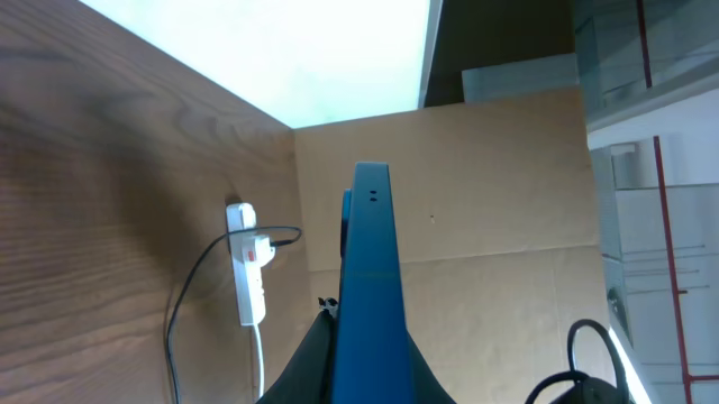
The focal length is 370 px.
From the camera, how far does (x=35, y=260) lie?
287 millimetres

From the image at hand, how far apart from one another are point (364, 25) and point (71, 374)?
19.46 inches

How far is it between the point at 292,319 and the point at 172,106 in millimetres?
560

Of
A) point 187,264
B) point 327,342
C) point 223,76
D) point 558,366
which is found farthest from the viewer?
point 558,366

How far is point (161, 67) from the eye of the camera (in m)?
0.47

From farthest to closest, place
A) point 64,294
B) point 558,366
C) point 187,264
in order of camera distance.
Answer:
1. point 558,366
2. point 187,264
3. point 64,294

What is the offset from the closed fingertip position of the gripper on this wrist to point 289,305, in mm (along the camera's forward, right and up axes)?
(752, -170, -207)

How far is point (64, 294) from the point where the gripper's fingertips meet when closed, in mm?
334

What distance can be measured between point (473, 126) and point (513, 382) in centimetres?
68.7

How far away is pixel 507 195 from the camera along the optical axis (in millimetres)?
937

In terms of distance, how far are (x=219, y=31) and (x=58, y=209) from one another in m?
0.28

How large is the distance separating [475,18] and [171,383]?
1172 mm

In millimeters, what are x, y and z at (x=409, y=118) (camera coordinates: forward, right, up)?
(972, 124, 224)

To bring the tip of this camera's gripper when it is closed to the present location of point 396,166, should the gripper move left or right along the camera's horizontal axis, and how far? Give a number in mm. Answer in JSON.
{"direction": "right", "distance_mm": 90}

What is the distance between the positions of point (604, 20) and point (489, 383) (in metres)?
3.19

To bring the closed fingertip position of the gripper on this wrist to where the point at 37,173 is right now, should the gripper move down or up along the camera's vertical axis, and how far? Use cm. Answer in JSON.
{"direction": "up", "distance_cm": 5.8}

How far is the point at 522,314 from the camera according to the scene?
95.1cm

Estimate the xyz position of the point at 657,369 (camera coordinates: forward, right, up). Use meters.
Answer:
(2.890, 2.360, -1.342)

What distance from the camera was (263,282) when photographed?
71.5 centimetres

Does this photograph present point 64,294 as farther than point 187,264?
No

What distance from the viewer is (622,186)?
9.640ft

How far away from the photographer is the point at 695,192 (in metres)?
2.79

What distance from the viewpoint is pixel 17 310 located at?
270 millimetres

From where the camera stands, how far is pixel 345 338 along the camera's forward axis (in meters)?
0.07

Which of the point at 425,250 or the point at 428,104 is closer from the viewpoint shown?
the point at 425,250

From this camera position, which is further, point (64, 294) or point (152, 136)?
point (152, 136)

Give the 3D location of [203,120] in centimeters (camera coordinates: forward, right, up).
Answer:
(57.0, -24.9, 12.8)
